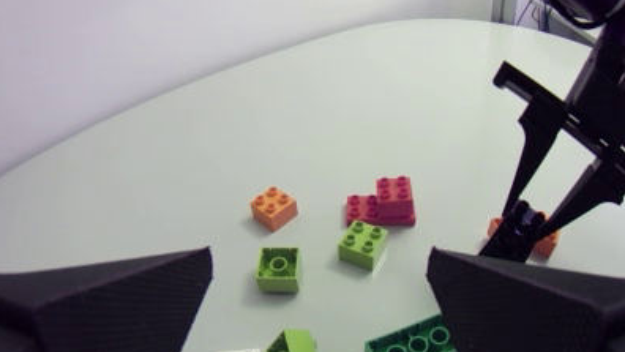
<question>how much further back is the spot at pixel (136, 35) compared to the spot at pixel (221, 247)
A rough figure will do.</question>
<answer>22 cm behind.</answer>
<question>Say the depth of the spot at pixel (98, 215). A rough figure will do.</question>
<answer>The camera is 36 cm from the spot at pixel (98, 215).</answer>
<question>How far off is the spot at pixel (494, 117) from whoever took this picture? A rough figure will do.</question>
<answer>The depth is 45 cm.</answer>
